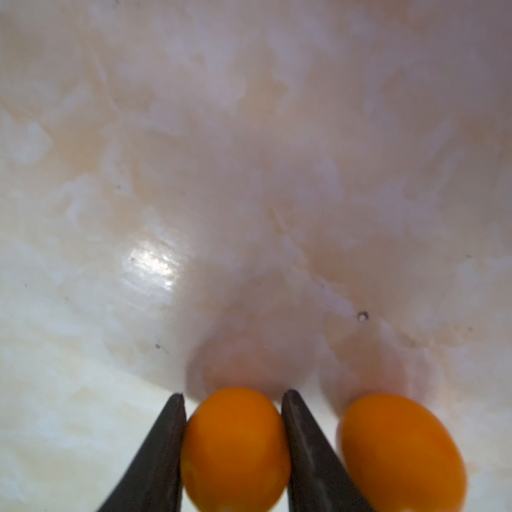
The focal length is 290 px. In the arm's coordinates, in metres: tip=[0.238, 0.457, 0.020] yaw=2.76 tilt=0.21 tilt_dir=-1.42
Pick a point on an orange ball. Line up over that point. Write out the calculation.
Orange ball: pixel (403, 459)
Where the gripper would land: (232, 408)
Offset right in the picture ~ 0.047 m
Offset up in the picture ~ 0.005 m (measured parallel to the ground, though from here the point appears below the landing spot)
Picture right, in the arm's axes = (cos(yaw), sin(yaw)) = (cos(2.76), sin(2.76)) = (-0.928, 0.372)
Picture up, in the arm's axes = (-sin(yaw), cos(yaw)) = (-0.372, -0.928)
Move = offset right * picture right + offset up * picture up = 0.047 * (-0.928, 0.372) + 0.005 * (-0.372, -0.928) = (-0.045, 0.013) m
Target = tip + move = (0.238, 0.457) + (-0.045, 0.013) = (0.193, 0.470) m
Distance to move = sqrt((-0.045)**2 + 0.013**2) = 0.047 m
Lined up before the move (within 0.02 m)? 0.047 >= 0.02, so no
